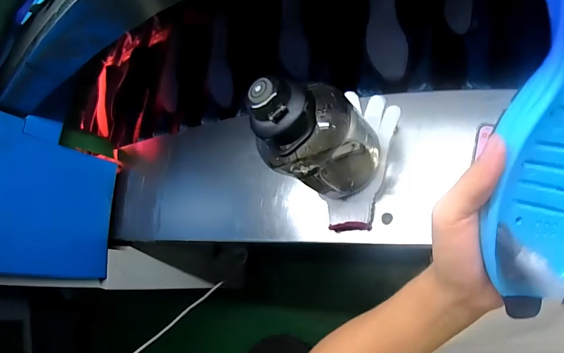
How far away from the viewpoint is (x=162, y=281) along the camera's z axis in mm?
970

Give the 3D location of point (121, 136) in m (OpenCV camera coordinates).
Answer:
(-0.496, -0.135, 1.034)

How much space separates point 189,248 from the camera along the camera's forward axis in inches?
41.96

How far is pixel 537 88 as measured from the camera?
0.15 m

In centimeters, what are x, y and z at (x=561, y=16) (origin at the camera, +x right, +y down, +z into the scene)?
(12.8, -9.1, 13.3)

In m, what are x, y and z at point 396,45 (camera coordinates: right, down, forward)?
(0.182, -0.233, 0.590)

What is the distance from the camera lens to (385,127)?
1.771ft

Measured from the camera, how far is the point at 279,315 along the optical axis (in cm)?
159.0

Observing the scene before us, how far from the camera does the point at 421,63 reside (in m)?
0.59

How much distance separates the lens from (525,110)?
0.15m

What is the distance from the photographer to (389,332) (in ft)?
0.76

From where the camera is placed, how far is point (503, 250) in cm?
16.4
